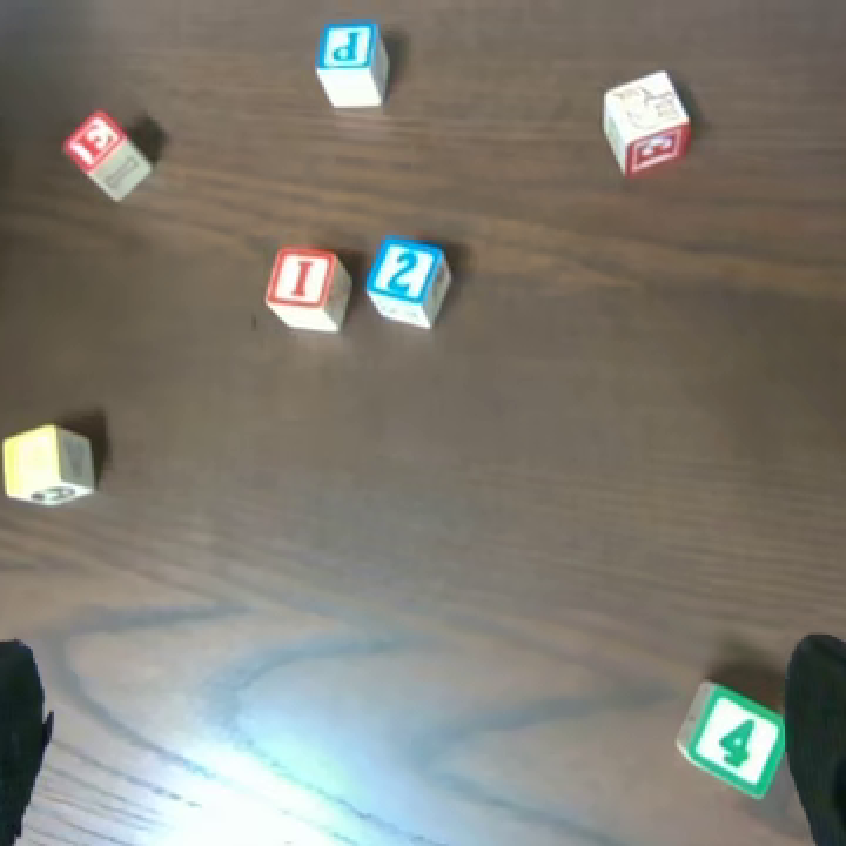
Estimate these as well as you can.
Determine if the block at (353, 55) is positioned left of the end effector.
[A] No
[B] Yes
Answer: [B] Yes
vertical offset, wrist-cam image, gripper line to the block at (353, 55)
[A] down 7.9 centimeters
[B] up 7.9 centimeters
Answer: [B] up 7.9 centimeters
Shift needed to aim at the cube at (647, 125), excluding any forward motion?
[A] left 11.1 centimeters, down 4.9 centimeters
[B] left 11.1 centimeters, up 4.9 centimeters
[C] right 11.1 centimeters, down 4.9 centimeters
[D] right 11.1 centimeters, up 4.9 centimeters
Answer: [D] right 11.1 centimeters, up 4.9 centimeters
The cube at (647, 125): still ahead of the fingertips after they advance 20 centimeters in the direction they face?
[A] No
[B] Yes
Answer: [B] Yes
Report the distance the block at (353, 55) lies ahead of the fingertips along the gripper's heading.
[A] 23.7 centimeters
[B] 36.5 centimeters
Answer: [B] 36.5 centimeters
